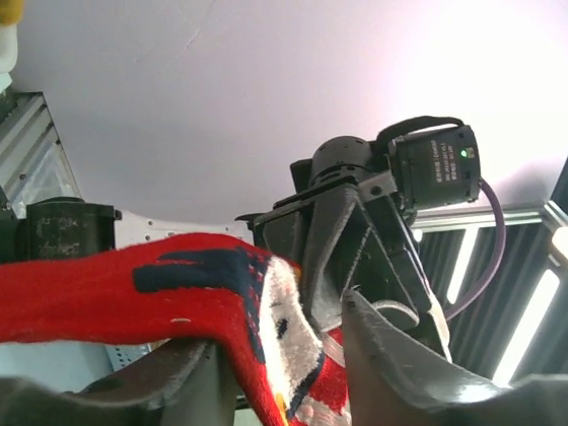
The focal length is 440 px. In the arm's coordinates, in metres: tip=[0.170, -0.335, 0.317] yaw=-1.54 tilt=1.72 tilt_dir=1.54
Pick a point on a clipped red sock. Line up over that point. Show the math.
Clipped red sock: pixel (197, 284)
Where the gripper would land: (264, 300)
Offset right in the picture ≈ 0.005 m, ignoring height (the point only appears left of the landing spot because of the viewpoint)
Offset up in the picture ≈ -0.025 m, ignoring height (the point only appears above the landing spot because of the viewpoint)
Picture right, in the arm's axes = (cos(yaw), sin(yaw)) = (cos(-1.54), sin(-1.54)) = (0.031, -1.000)
Picture up, in the arm's axes = (-sin(yaw), cos(yaw)) = (1.000, 0.031)
Move = offset right · picture right + offset up · picture up = 0.005 · (0.031, -1.000) + (-0.025) · (1.000, 0.031) = (-0.025, -0.006) m
Goal = tip + move = (0.170, -0.335) + (-0.025, -0.006) = (0.145, -0.341) m
Length of the move = √((-0.025)² + (-0.006)²) = 0.026 m
Lined up before moving (within 0.02 m)? 0.026 ≥ 0.02, so no
